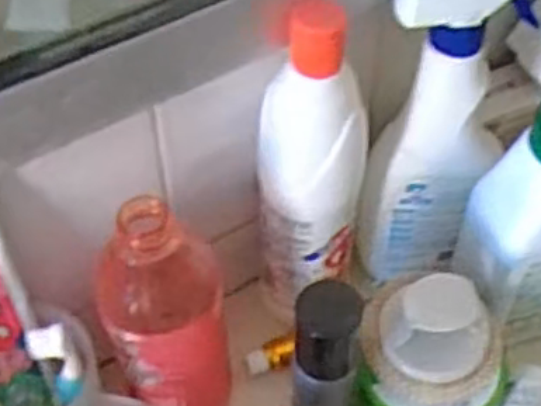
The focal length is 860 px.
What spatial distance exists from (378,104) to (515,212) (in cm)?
11.1

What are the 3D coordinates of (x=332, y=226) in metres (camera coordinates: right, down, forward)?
(0.036, 0.014, 0.498)

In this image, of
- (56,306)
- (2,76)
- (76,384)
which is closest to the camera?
(2,76)

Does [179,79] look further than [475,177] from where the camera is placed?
No

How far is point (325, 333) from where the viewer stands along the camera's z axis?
427 millimetres

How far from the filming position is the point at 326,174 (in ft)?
1.498

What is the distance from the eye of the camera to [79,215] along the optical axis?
45.5 centimetres

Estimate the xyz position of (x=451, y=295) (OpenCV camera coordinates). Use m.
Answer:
(0.097, 0.050, 0.457)

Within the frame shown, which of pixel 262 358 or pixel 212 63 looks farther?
pixel 262 358

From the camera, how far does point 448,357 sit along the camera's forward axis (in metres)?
0.475

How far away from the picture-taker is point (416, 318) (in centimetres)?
45.9

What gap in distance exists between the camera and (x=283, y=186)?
0.469 meters

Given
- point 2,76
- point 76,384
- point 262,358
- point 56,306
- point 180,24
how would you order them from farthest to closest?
point 262,358 > point 56,306 > point 76,384 > point 180,24 > point 2,76

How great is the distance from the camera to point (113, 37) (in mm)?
372

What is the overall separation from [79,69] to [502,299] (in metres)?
0.288

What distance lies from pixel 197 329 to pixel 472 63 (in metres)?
0.203

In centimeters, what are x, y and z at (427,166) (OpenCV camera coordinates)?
(9.3, -2.2, 50.8)

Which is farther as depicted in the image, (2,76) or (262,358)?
(262,358)

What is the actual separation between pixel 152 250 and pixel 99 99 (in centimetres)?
8.0

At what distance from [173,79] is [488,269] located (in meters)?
0.224

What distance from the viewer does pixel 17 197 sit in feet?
1.397

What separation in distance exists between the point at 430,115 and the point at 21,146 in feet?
0.741

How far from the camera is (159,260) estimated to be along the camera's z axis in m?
0.425
